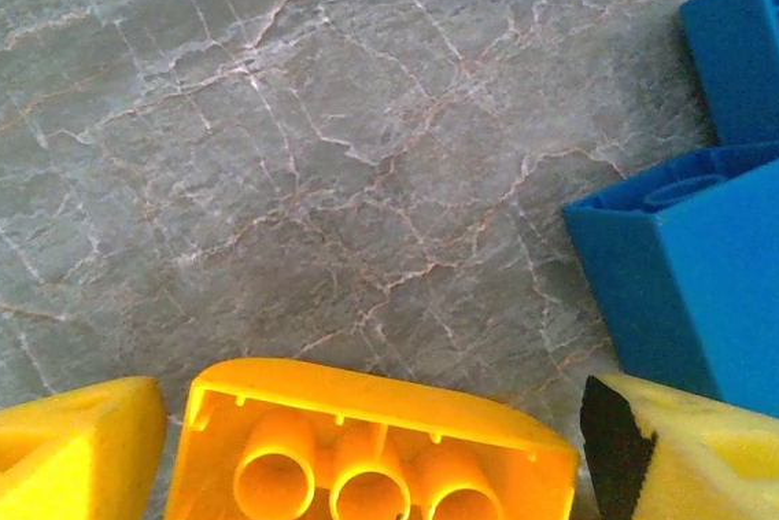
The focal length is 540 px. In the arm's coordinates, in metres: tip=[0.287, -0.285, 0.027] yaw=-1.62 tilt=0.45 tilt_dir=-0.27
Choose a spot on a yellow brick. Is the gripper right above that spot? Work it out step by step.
Yellow brick: pixel (366, 464)
Where the gripper would land: (366, 404)
Error right in the image: about -0.001 m
Error up in the image: about -0.006 m
Image right, in the arm's axes = (cos(yaw), sin(yaw)) = (cos(-1.62), sin(-1.62)) = (-0.049, -0.999)
Image up, in the arm's axes = (-sin(yaw), cos(yaw)) = (0.999, -0.049)
Move = error right * image right + error up * image up = -0.001 * (-0.049, -0.999) + (-0.006) * (0.999, -0.049) = (-0.006, 0.001) m
Target = tip + move = (0.287, -0.285) + (-0.006, 0.001) = (0.281, -0.284) m
Length of the move = sqrt((-0.006)^2 + 0.001^2) = 0.006 m
Lined up (within 0.02 m)? 0.006 < 0.02, so yes
